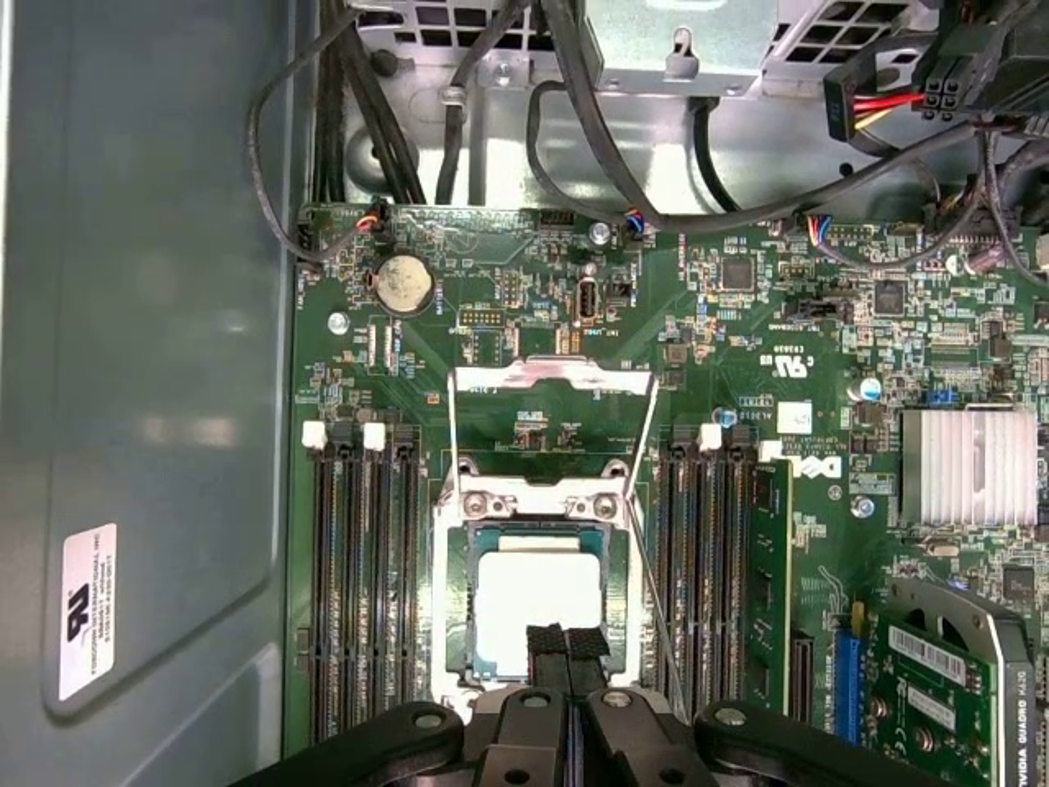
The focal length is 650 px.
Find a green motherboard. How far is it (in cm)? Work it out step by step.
Pixel: (494, 279)
Edges: (290, 481), (900, 481)
Size in pixels = 900 - 290 = 610 px
Actual size ≈ 22.5 cm
Distance from the camera = focal length × actual size / size in pixels = 650 × 22.5 / 610 = 24.0 cm
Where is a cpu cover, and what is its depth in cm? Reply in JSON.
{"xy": [551, 374], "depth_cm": 23.4}
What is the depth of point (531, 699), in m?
0.114
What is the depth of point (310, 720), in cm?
22.8
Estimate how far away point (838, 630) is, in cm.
23.8
